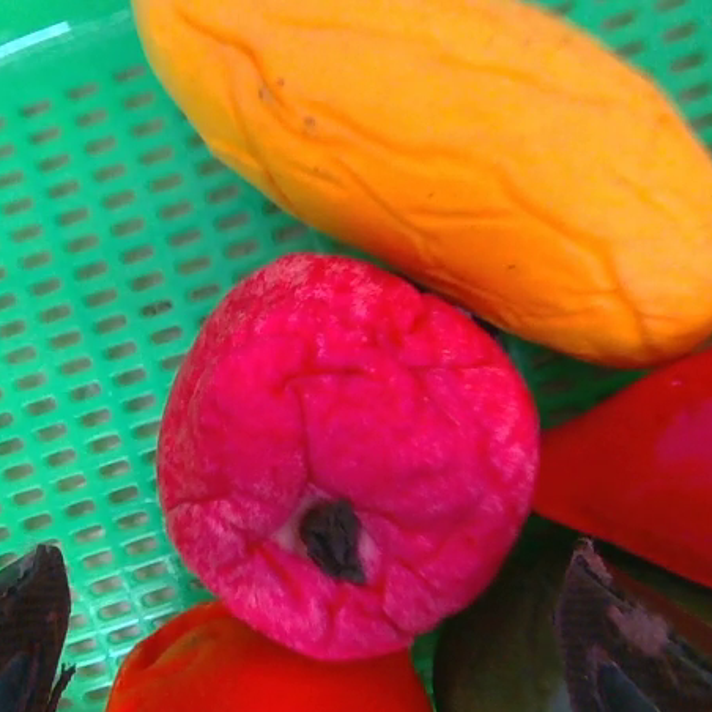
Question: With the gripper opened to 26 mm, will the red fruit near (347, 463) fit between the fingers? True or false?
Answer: false

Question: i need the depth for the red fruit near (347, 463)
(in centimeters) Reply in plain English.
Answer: The red fruit near (347, 463) is at a depth of 8.7 cm.

